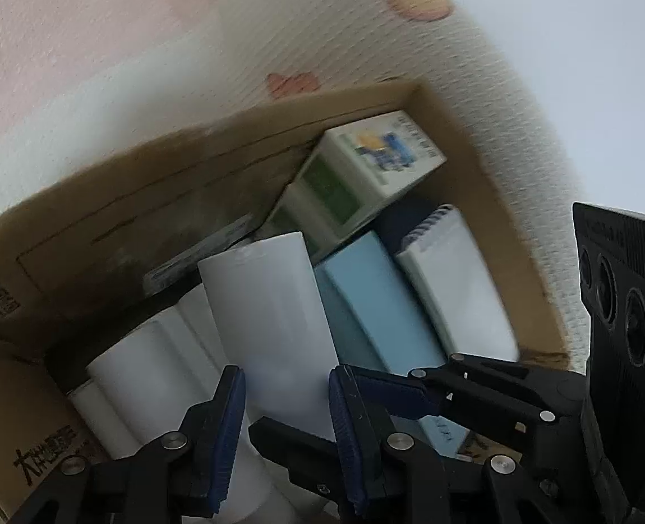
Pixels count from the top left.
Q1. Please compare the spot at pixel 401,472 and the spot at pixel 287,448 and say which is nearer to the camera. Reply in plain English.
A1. Of the spot at pixel 287,448 and the spot at pixel 401,472, the one nearer the lens is the spot at pixel 401,472.

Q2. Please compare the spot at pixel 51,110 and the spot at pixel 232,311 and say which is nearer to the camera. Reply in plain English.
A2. Of the spot at pixel 232,311 and the spot at pixel 51,110, the one nearer the lens is the spot at pixel 232,311.

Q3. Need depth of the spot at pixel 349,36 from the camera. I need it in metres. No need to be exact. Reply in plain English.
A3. From the look of it, the spot at pixel 349,36 is 0.21 m from the camera.

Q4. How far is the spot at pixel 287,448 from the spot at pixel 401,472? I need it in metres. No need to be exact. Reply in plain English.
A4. The spot at pixel 401,472 lies at a distance from the spot at pixel 287,448 of about 0.05 m.

